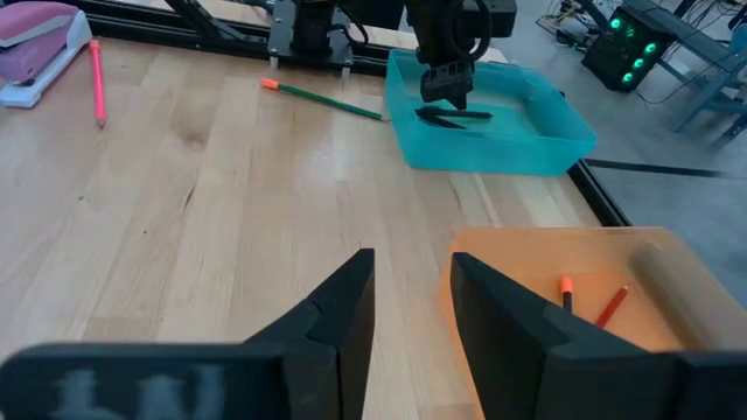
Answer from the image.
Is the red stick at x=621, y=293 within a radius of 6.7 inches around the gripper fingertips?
no

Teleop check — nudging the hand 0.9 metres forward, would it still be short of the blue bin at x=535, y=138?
no

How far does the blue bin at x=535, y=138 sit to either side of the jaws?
right by 0.183 metres

